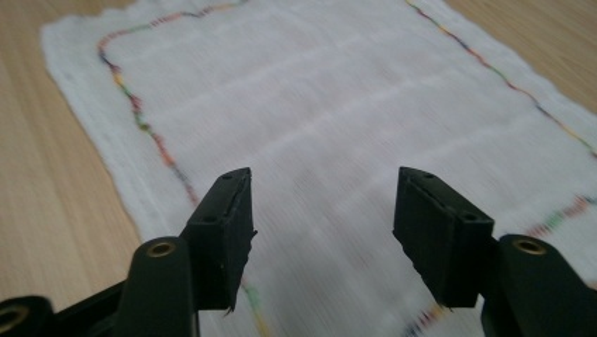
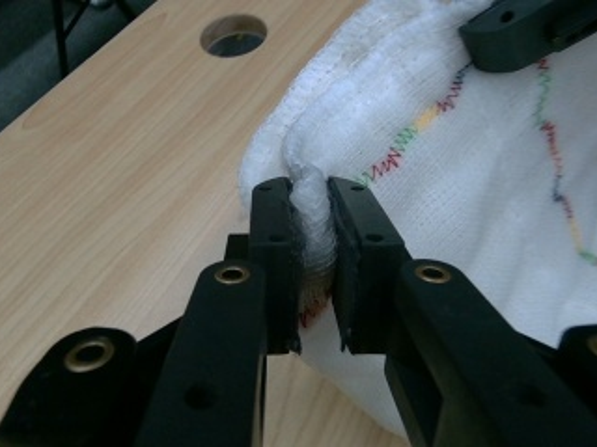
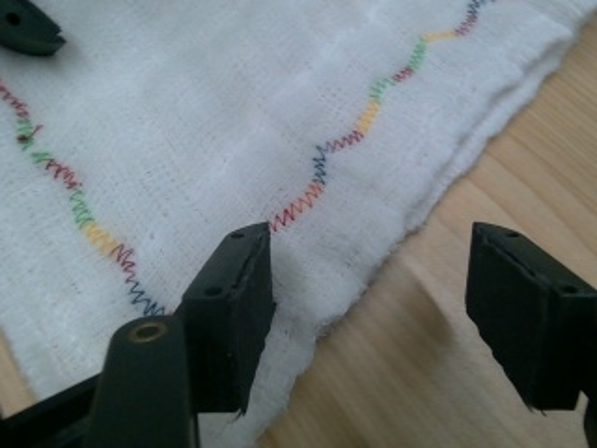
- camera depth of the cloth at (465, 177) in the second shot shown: 5.3 inches
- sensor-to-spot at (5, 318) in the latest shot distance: 4.2 inches
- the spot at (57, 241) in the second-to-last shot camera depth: 8.4 inches
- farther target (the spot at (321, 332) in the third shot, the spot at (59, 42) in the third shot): the spot at (59, 42) in the third shot
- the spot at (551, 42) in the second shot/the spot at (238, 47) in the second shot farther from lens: the spot at (238, 47) in the second shot
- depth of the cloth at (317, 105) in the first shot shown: 7.1 inches
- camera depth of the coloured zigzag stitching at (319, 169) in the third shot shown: 4.3 inches
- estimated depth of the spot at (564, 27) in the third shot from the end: 9.9 inches
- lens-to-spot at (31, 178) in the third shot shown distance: 4.1 inches
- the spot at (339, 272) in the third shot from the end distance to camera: 5.3 inches
